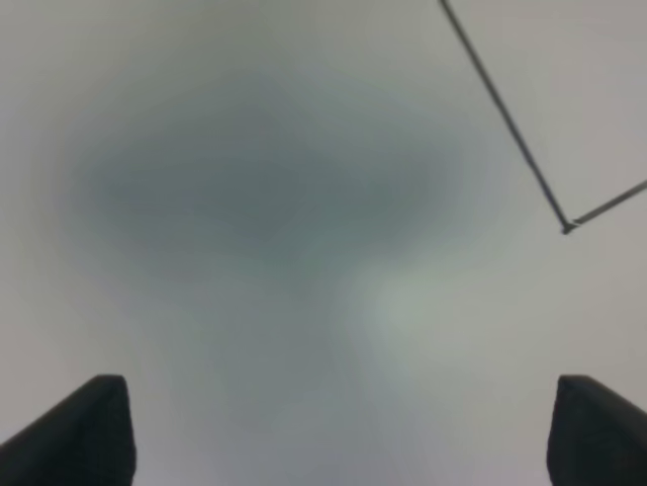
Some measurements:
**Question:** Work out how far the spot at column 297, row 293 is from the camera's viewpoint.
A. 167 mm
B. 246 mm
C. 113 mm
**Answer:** B. 246 mm

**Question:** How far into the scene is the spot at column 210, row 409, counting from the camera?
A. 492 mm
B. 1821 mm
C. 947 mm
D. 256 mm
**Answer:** D. 256 mm

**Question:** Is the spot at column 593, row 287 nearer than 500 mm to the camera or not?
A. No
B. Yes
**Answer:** B. Yes

